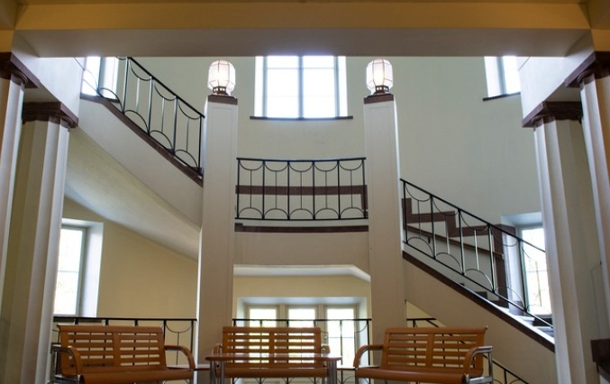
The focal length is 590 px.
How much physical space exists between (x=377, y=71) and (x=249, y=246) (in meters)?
2.74

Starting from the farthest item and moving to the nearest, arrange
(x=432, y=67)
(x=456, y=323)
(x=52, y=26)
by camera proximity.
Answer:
(x=432, y=67) > (x=456, y=323) > (x=52, y=26)

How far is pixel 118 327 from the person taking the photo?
5.59m

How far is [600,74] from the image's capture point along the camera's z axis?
5.14 meters

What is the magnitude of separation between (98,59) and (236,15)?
4.82 m

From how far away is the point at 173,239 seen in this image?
8.69m

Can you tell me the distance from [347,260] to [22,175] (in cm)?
374

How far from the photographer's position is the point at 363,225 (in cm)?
728

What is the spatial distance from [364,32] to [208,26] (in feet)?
4.46

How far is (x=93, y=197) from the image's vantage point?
336 inches

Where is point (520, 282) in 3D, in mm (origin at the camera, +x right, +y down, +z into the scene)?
(3420, 1439, 9415)

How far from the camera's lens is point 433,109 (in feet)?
35.2

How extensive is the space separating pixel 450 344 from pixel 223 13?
3.74m

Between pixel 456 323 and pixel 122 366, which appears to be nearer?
pixel 122 366

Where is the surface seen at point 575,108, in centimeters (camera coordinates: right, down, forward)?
(276, -85, 608)

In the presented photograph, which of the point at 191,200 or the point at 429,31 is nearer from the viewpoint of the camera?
the point at 429,31

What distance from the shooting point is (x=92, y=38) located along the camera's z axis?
5.26 m

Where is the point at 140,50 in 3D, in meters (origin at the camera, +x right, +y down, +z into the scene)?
(-1.51, -1.30, 5.46)

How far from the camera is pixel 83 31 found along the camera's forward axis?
516 cm

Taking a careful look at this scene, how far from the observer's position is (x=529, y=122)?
6443mm

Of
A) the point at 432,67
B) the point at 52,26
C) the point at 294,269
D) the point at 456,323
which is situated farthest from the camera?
the point at 432,67

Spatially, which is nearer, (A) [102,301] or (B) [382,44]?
(B) [382,44]

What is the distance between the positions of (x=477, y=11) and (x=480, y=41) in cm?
28
